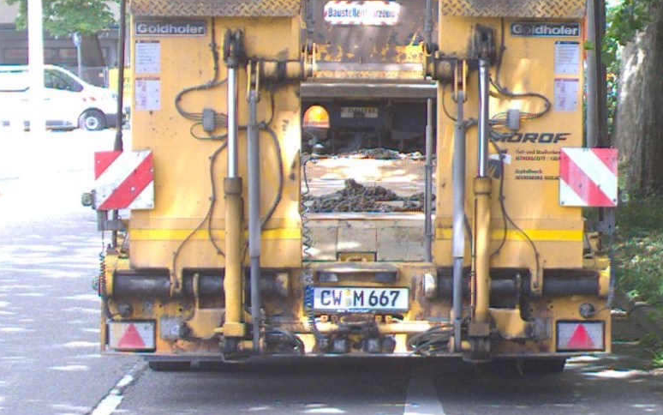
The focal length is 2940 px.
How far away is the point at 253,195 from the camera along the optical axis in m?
13.9

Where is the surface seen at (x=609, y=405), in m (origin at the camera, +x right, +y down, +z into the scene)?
(1.37, 0.97, 14.50)

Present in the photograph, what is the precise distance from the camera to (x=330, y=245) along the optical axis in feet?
47.9

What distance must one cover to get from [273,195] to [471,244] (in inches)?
38.2

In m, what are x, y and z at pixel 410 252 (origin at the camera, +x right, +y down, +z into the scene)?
(0.39, 0.22, 14.51)

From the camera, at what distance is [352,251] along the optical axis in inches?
579

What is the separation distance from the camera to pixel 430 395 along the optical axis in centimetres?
1518

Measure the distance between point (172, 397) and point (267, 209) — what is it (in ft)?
4.82

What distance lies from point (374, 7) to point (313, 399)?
10.5 meters

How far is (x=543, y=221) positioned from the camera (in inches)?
552

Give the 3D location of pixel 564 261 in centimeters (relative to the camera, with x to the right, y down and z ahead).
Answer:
(111, 26, 1403)

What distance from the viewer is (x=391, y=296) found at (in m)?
14.2

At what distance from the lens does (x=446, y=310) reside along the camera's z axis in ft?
46.6

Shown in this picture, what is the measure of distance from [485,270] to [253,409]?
148 cm

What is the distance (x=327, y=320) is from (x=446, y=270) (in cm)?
62

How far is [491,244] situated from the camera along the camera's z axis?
45.9 feet

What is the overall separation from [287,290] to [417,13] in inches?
443

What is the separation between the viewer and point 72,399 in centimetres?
1464
